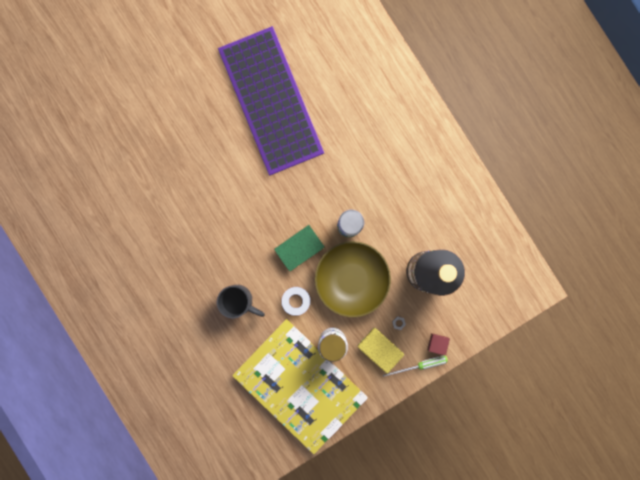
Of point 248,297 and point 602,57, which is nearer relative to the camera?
point 248,297

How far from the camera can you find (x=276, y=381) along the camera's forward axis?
5.665ft

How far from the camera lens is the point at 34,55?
5.813 feet

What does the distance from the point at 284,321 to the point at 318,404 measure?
0.192m

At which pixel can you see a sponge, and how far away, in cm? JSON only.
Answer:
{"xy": [299, 248], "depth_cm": 172.8}

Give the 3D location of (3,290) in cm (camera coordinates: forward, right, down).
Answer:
(156.2, -61.3, 9.8)

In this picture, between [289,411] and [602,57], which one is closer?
[289,411]

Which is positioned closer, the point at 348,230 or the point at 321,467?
the point at 348,230

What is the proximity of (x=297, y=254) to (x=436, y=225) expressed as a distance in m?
0.310

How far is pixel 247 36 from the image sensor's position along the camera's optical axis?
1.757m

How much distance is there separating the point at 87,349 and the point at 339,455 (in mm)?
1181

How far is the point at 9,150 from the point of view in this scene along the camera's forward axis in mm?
1766

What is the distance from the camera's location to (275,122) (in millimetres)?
1748

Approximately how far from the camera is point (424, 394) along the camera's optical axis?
267.6 centimetres

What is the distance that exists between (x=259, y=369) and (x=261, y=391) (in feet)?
0.155

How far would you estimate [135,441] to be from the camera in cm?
174.8

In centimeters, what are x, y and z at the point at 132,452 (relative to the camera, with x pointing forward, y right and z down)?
(169.8, -39.5, 44.7)

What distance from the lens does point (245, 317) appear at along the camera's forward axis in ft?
5.754

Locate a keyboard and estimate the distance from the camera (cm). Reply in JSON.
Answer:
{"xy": [271, 100], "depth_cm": 175.3}
